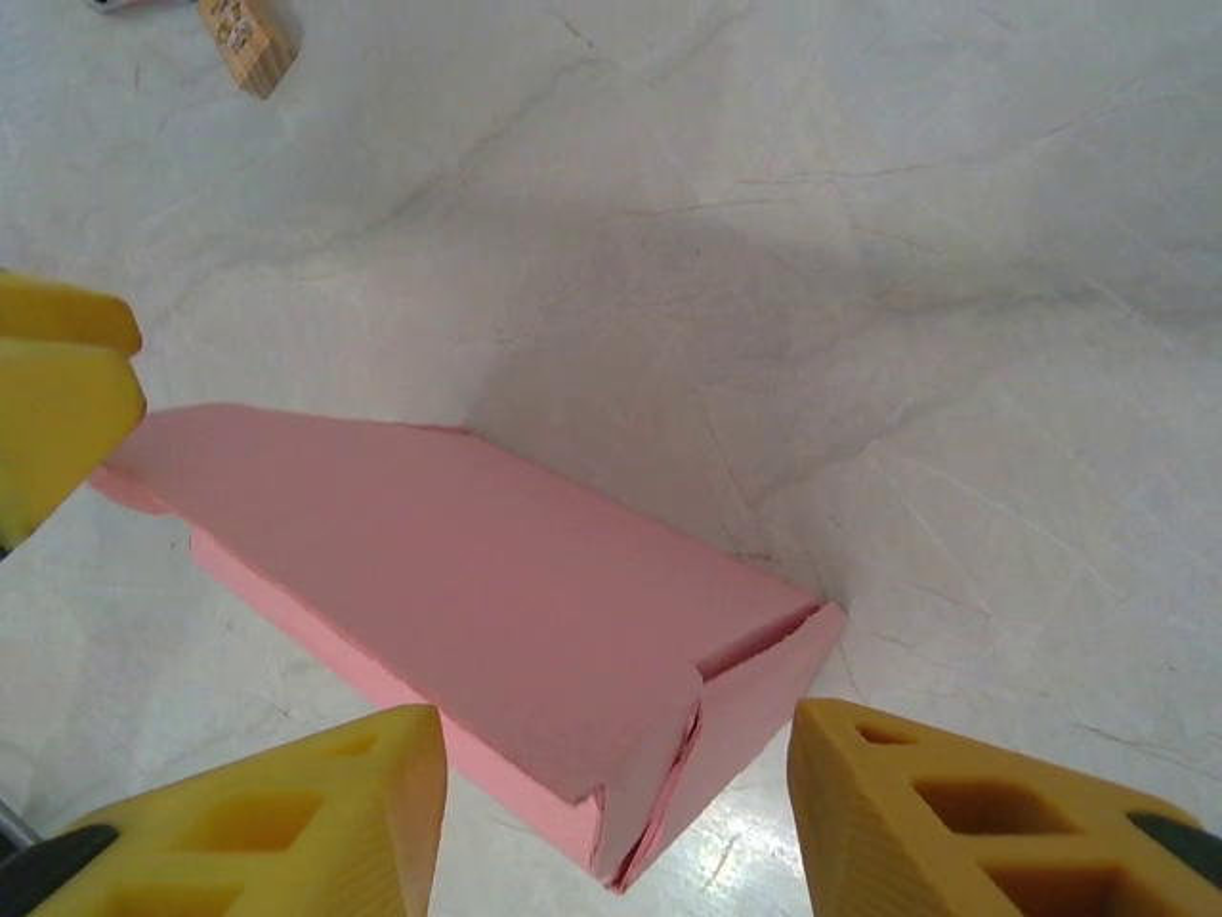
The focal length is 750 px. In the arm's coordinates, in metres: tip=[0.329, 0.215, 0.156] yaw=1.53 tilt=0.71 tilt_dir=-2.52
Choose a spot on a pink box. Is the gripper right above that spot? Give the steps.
Pink box: at (608, 667)
Going straight down, the gripper lands at: (812, 632)
Gap right in the picture ≈ -0.021 m
Gap up in the picture ≈ 0.001 m
Picture right, in the arm's axes = (cos(yaw), sin(yaw)) = (cos(1.53), sin(1.53)) = (0.041, 0.999)
Picture up, in the arm's axes = (-sin(yaw), cos(yaw)) = (-0.999, 0.041)
Move = gap right × picture right + gap up × picture up = -0.021 × (0.041, 0.999) + 0.001 × (-0.999, 0.041) = (-0.002, -0.021) m
Target = tip + move = (0.329, 0.215) + (-0.002, -0.021) = (0.327, 0.194) m
Distance to move = √((-0.002)² + (-0.021)²) = 0.021 m
Lined up (within 0.02 m)? 0.021 ≥ 0.02, so no
